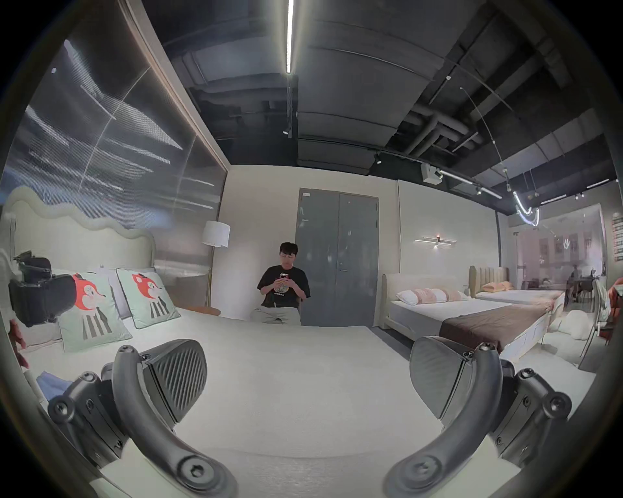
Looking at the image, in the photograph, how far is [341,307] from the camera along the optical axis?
2982mm

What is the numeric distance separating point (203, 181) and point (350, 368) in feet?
9.346

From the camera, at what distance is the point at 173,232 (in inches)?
68.50

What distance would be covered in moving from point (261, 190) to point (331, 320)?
2.541m

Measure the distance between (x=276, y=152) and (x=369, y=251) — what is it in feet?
8.242

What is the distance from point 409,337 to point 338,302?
1.309 m

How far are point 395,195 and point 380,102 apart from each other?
200.2 cm

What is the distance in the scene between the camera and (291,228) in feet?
9.932

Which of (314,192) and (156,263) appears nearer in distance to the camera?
(156,263)

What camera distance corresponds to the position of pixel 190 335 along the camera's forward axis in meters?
0.839

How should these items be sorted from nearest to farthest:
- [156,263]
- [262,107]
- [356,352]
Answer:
[356,352]
[156,263]
[262,107]

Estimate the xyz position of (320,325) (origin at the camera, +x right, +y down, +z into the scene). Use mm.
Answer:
(155, 1260, 2922)

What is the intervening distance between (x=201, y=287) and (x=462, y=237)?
522.0 cm

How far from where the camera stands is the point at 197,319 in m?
1.127

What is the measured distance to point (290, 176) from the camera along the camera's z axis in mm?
3136

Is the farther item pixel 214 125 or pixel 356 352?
pixel 214 125

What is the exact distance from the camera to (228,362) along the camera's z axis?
66.3cm

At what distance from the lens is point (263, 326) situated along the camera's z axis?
125.4 centimetres

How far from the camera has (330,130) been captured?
7.134 feet

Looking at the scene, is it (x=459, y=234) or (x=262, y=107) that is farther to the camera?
(x=459, y=234)

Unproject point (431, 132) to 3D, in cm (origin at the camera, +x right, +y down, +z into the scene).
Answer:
(223.7, -220.4, 251.0)

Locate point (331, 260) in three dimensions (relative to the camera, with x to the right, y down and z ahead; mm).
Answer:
(331, 167, 3045)

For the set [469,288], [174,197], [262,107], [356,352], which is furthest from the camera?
[469,288]
